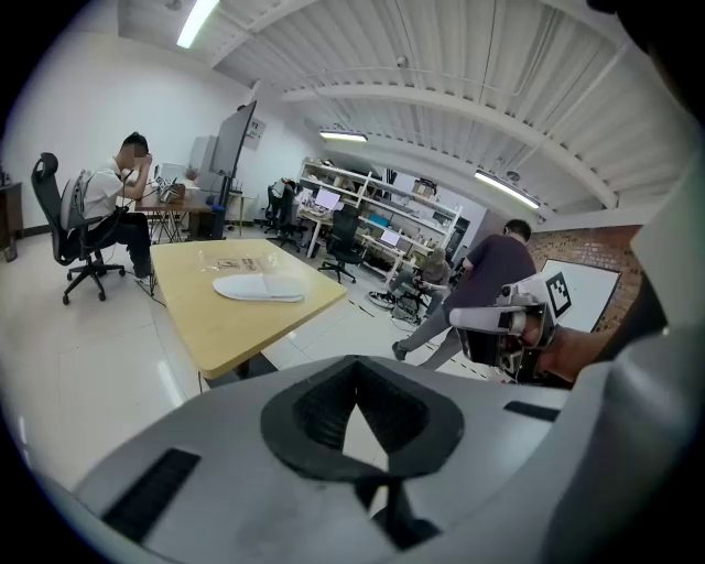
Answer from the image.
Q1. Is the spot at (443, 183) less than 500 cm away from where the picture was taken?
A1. yes

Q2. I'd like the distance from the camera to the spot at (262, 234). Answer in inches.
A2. Roughly 127.3 in.

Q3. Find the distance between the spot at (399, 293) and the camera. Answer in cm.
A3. Roughly 303.0 cm.

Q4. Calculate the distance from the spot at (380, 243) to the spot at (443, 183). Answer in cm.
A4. About 207.1 cm, straight-line.

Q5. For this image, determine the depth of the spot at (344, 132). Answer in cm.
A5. It's 276.9 cm away.

